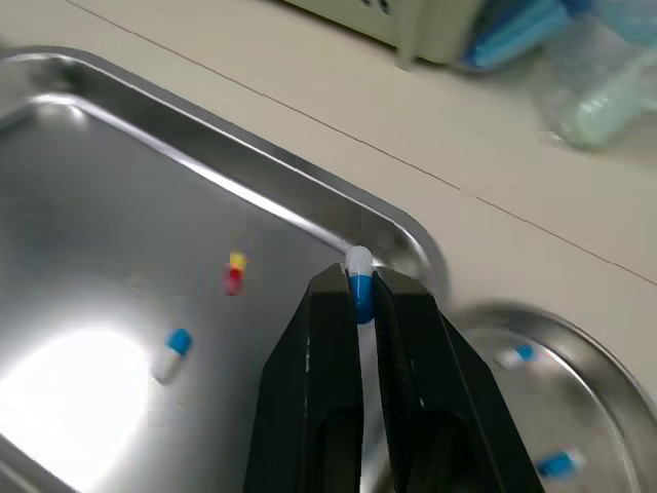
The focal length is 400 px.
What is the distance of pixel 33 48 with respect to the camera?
254 millimetres

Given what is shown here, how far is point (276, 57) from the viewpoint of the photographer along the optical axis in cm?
33.8

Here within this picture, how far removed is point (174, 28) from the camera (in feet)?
1.101

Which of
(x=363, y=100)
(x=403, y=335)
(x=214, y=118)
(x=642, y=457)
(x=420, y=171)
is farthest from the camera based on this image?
(x=363, y=100)

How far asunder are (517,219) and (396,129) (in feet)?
0.364

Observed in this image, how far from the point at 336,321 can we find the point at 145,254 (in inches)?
6.61

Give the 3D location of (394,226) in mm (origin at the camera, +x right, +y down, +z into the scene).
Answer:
(37, -13, 217)

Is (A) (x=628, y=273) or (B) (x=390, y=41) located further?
(B) (x=390, y=41)

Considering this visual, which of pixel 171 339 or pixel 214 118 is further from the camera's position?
pixel 214 118

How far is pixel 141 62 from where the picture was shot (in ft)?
0.984

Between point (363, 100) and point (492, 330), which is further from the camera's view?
point (363, 100)

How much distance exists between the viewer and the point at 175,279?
0.202 m

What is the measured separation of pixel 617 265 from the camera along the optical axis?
260mm

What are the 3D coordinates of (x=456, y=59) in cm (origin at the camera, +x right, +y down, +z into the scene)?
(11.8, -17.4, 35.7)

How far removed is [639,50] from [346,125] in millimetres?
257

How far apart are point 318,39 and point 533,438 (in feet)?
1.159

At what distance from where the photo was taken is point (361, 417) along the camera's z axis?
0.059 metres

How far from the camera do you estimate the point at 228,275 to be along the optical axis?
208mm

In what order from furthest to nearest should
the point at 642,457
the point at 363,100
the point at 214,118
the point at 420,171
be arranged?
1. the point at 363,100
2. the point at 420,171
3. the point at 214,118
4. the point at 642,457

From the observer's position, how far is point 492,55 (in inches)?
13.31

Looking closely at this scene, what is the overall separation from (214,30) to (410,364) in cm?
36.8

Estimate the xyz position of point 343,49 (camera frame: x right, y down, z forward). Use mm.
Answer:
(15, -184, 364)

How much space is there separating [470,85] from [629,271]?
0.687 ft
